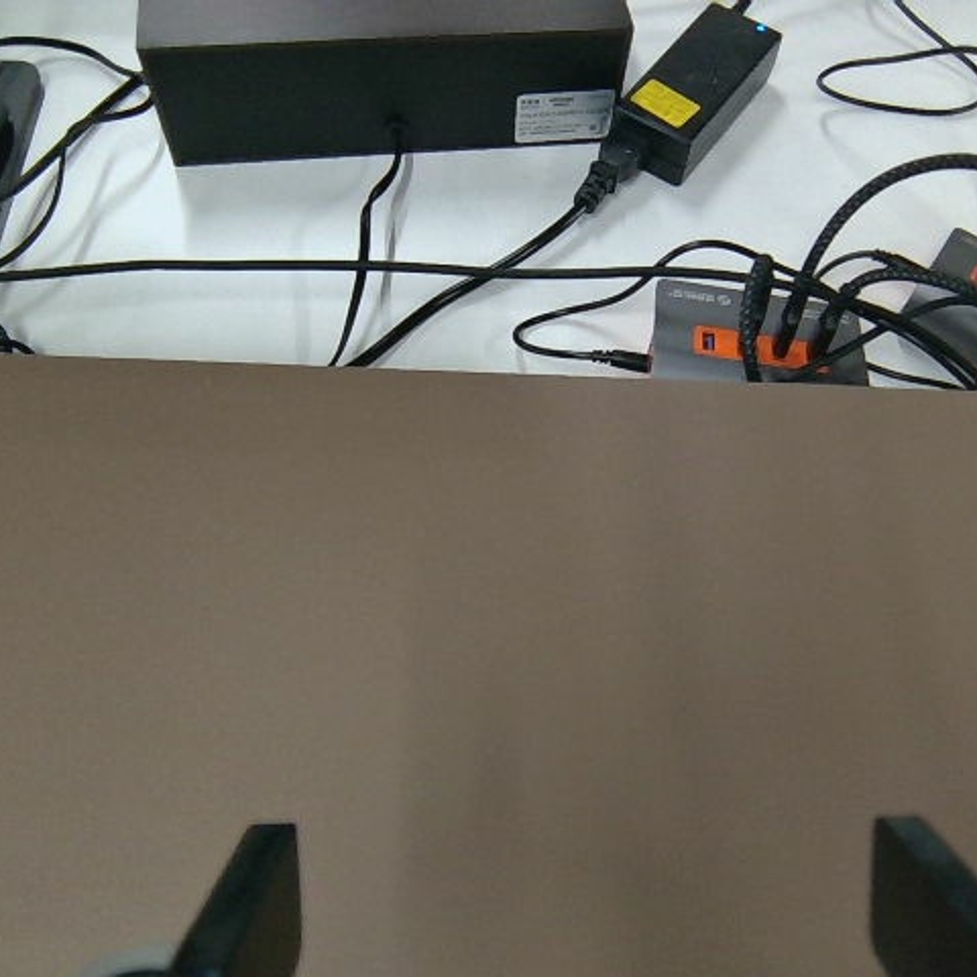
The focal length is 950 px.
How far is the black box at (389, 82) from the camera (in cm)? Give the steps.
Actual span ≈ 22.1 cm
Edges: (151, 82), (621, 82)
Span in the image = 621 - 151 = 470 px
Distance from the camera = focal length * actual span / span in the image = 950 * 22.1 / 470 = 44.7 cm
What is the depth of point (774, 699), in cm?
29.4
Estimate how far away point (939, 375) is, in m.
0.42
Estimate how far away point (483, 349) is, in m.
0.43
